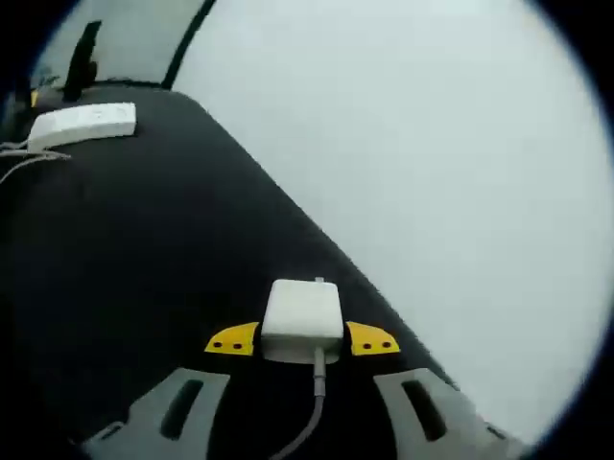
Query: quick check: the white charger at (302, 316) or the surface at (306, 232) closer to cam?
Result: white charger at (302, 316)
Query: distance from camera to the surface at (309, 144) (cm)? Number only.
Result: 28.4
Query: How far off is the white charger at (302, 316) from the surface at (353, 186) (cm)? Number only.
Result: 20.4
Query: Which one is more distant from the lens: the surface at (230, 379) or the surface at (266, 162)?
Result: surface at (266, 162)
